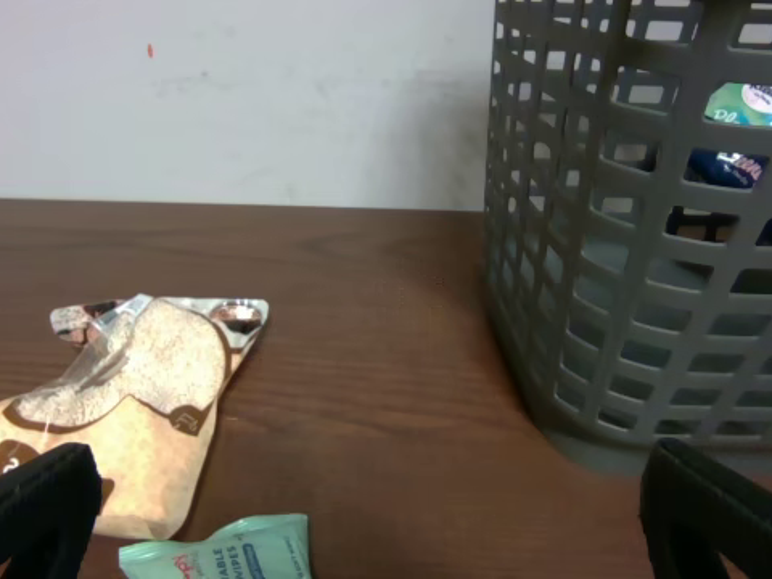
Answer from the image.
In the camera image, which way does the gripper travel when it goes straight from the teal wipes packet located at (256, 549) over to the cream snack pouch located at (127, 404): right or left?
left
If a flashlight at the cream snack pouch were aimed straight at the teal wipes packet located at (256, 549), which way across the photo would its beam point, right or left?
right
